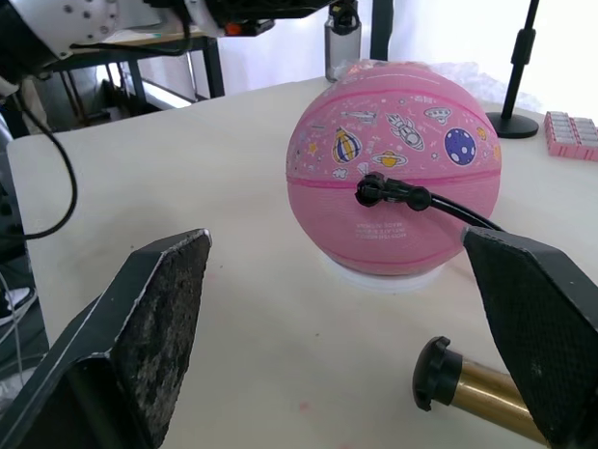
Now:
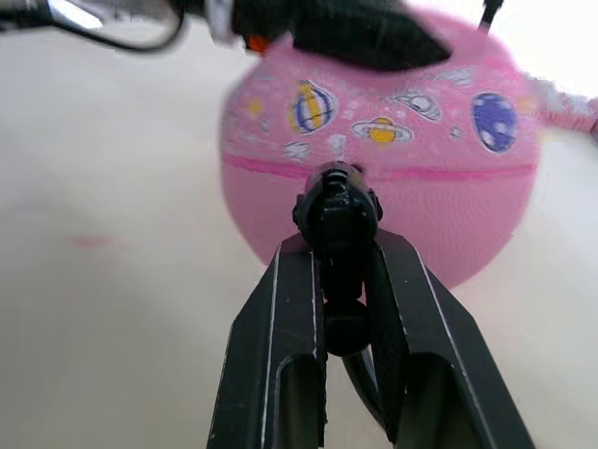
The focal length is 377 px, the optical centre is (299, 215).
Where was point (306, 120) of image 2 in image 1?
[344, 155]
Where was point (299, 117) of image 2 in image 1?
[339, 153]
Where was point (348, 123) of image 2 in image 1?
[369, 155]
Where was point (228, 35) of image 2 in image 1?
moved
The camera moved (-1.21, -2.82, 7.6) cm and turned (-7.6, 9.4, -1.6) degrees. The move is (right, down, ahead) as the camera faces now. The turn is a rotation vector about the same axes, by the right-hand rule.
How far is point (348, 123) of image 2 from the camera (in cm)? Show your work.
Same point in image 1: (369, 155)
Lens distortion: small
Corrected for the turn = (369, 155) rotated by (7.6, -9.4, 1.6) degrees = (310, 105)
Disparity in x = 310 - 348 = -38 px
Pixels from centre = 310 - 299 = 11 px
Depth = (focal length * move right - pixels from centre * move ahead) / disparity = (377 * (-1.21) - 11 * 7.6) / (-38) = (-456.17 - 83.6) / (-38) = -539.77 / (-38) = 14.2 cm
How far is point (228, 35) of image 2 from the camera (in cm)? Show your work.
Same point in image 1: it moved, so can't triangulate
Depth ~ 19.6 cm
